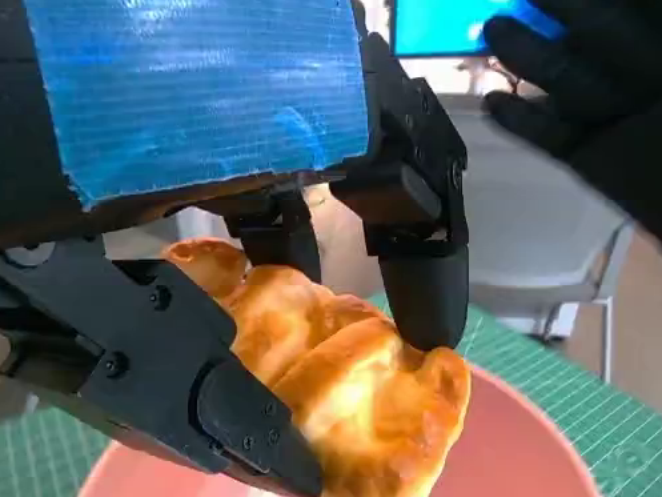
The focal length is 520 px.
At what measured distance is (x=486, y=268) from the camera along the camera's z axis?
1.126 metres

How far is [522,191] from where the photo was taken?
105.4 cm

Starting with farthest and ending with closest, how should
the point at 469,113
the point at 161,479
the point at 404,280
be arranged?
1. the point at 469,113
2. the point at 161,479
3. the point at 404,280

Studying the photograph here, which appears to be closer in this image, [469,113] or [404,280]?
[404,280]

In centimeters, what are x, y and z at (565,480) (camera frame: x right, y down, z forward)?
(9.6, 9.5, 20.8)

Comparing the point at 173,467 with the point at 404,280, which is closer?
the point at 404,280

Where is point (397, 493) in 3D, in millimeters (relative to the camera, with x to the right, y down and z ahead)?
(16, 57, 121)

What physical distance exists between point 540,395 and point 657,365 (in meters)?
1.451

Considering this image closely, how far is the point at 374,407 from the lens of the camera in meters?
0.130

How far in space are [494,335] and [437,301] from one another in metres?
0.347

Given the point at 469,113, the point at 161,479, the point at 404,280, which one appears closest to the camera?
the point at 404,280

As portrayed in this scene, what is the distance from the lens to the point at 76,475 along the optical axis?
12.77 inches

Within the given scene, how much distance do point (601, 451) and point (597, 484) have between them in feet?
0.098

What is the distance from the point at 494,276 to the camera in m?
1.136

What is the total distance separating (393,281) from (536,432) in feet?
0.445

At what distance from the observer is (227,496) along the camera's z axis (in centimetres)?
25.5

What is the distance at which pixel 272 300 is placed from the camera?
13.7 cm

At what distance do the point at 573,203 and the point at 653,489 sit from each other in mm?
868

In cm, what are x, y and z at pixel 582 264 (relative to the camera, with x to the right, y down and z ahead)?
(56.6, 3.6, 113.7)

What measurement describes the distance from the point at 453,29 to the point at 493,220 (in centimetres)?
44.5

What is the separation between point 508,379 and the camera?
40.4 centimetres

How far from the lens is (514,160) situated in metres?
1.022
